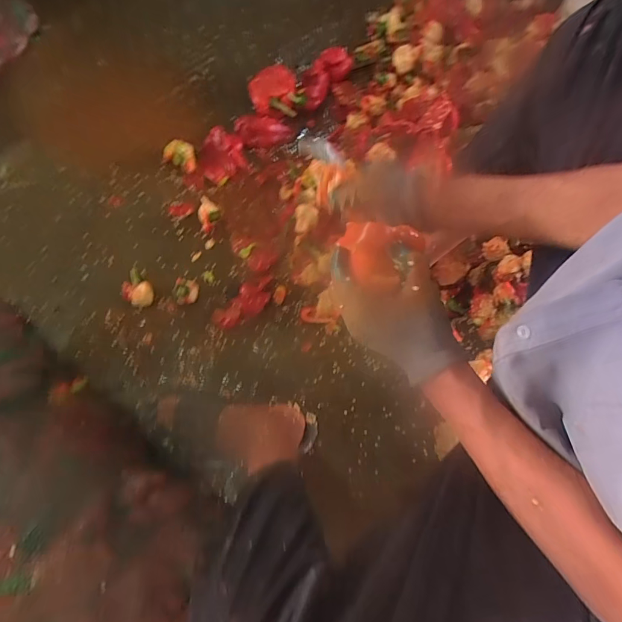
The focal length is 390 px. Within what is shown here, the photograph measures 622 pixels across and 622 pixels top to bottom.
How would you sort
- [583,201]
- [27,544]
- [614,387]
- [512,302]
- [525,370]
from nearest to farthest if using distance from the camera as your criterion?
1. [614,387]
2. [525,370]
3. [583,201]
4. [27,544]
5. [512,302]

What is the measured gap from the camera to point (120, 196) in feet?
2.709

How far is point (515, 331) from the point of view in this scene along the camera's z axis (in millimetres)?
348

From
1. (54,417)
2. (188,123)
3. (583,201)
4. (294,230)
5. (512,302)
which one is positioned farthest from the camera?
(188,123)

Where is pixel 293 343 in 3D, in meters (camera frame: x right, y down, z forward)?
(-0.034, 0.063, 0.749)

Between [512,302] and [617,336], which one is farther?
[512,302]

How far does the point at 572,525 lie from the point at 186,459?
0.568 metres

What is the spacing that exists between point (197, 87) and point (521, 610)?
1089 millimetres

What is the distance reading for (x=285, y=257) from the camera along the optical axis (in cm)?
79.4

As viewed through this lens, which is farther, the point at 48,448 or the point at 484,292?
the point at 484,292

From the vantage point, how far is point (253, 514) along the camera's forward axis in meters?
0.408

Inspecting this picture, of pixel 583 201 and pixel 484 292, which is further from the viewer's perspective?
pixel 484 292

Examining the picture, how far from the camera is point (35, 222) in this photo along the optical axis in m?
0.806

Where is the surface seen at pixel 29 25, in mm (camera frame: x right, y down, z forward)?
(-698, -707, 946)

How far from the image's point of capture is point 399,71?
91.4 cm

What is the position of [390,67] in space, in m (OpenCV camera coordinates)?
(0.194, -0.594, 0.940)

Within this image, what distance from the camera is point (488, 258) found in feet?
2.398

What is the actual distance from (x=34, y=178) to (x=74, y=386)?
0.493 metres

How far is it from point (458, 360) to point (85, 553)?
1.658 ft

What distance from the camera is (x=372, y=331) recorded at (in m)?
0.401

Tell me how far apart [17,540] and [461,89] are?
1.135 m

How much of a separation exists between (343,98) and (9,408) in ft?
2.943

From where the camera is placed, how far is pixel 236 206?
2.743 ft
